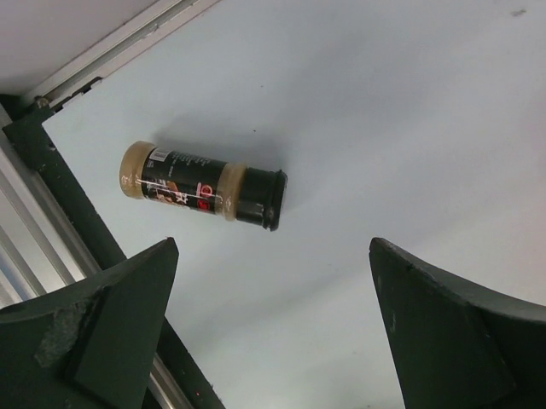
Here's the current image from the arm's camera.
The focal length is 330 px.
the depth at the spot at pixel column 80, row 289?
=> around 9.1 centimeters
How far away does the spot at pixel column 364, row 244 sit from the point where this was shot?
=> around 25.0 centimeters
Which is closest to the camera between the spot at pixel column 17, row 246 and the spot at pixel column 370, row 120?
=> the spot at pixel column 370, row 120
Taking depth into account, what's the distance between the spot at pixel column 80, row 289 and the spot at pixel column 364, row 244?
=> around 20.0 centimeters
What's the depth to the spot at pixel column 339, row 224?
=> around 24.9 centimeters
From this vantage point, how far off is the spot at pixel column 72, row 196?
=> around 27.1 centimeters
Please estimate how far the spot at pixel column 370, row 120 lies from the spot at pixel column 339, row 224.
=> around 7.8 centimeters
